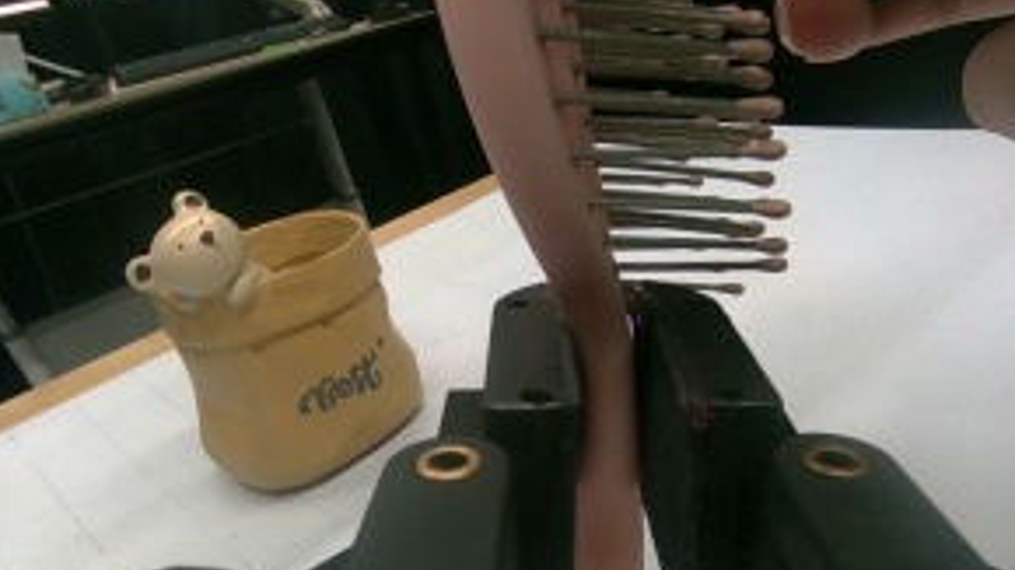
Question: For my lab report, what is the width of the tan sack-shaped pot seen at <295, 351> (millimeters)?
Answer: 70

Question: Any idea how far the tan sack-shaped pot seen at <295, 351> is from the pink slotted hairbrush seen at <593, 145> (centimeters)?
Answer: 18.2

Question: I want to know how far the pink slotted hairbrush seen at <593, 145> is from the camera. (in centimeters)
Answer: 9.2

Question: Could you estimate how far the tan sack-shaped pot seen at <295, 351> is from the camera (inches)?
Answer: 9.8

